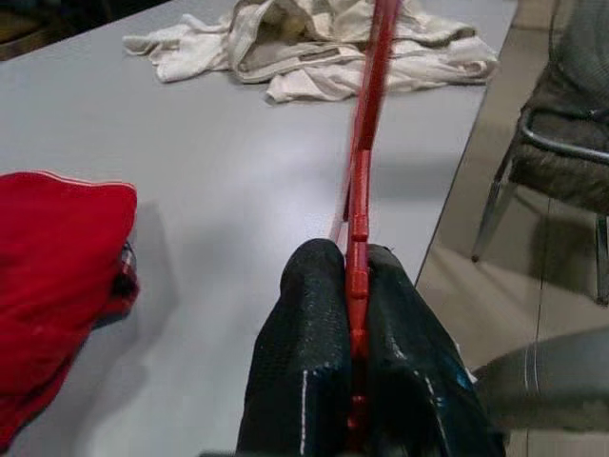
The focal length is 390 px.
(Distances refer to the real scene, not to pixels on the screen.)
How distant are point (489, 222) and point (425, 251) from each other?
856 mm

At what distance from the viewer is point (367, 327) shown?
0.066m

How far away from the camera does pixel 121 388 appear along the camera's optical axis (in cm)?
21.5

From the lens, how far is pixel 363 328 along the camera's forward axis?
6.7 centimetres

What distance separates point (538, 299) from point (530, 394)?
80.2cm

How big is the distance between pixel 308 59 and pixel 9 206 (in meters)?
0.387

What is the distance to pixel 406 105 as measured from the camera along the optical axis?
1.490 ft

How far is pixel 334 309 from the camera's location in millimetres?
65

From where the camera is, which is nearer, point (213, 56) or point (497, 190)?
point (213, 56)

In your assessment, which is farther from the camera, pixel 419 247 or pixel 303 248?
pixel 419 247

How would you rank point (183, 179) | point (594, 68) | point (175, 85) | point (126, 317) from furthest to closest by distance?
point (594, 68) → point (175, 85) → point (183, 179) → point (126, 317)

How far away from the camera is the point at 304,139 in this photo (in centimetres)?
40.0

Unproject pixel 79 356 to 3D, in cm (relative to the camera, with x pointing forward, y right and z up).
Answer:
(22.8, -13.7, -7.5)

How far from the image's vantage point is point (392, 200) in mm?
334

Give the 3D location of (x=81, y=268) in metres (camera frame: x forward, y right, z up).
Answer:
(0.219, -0.130, -0.022)

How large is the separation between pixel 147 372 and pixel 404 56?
1.622 ft

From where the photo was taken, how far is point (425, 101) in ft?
1.515
